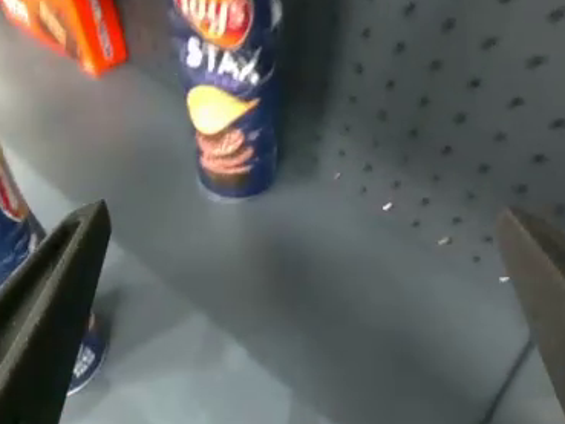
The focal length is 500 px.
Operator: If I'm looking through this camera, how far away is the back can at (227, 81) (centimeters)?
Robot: 31.7cm
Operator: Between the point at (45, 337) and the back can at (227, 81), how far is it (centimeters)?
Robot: 25.6cm
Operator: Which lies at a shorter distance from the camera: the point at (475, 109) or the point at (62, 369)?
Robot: the point at (62, 369)
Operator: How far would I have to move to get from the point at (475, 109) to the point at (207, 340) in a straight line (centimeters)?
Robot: 22.7cm
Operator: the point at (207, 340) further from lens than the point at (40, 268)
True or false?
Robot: true
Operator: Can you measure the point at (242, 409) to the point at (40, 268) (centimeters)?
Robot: 24.9cm
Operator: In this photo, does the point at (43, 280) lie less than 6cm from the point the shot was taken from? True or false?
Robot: false
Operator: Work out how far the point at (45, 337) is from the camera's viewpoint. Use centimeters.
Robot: 8.2cm
